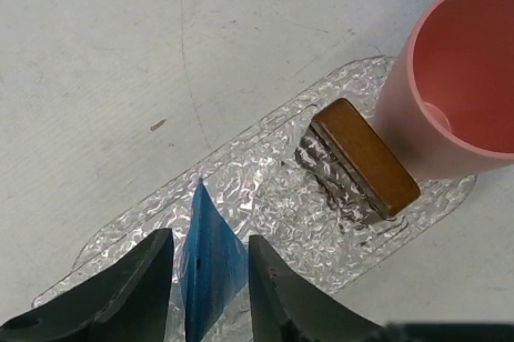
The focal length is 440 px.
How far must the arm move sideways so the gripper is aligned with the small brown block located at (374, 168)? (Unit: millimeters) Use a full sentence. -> With respect to the gripper tips, the lateral displacement of the small brown block located at (374, 168) is 73 millimeters right.
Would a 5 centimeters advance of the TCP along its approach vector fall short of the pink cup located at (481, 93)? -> yes
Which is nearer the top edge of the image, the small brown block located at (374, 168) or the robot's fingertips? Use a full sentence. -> The small brown block located at (374, 168) is closer to the top edge than the robot's fingertips.
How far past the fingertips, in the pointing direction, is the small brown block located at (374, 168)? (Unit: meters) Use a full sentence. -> The forward distance from the fingertips along the approach axis to the small brown block located at (374, 168) is 0.054 meters.
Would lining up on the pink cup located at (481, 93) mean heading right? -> yes
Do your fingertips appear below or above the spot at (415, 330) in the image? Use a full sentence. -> In the image, the fingertips are above the spot at (415, 330).
